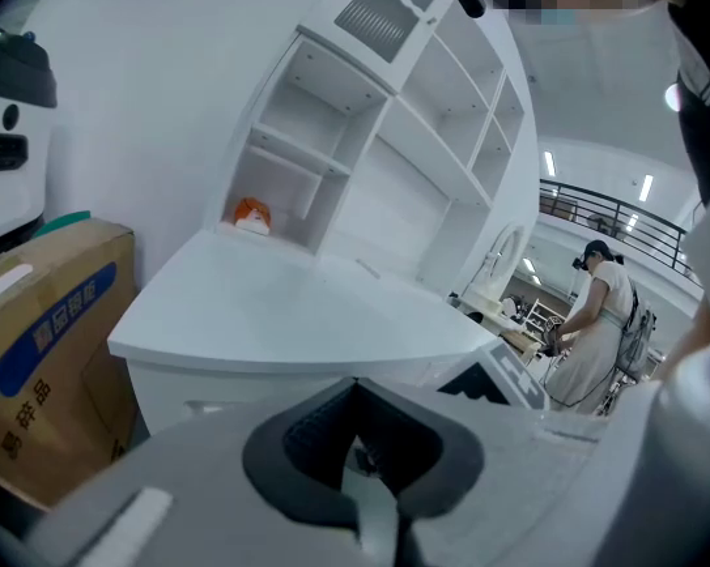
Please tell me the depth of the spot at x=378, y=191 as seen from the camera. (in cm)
Around 73.7 centimeters
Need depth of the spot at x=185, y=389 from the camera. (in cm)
Around 12.5 centimeters
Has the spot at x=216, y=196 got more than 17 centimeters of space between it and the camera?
Yes
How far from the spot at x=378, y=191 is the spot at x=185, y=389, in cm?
Around 79.9 centimeters
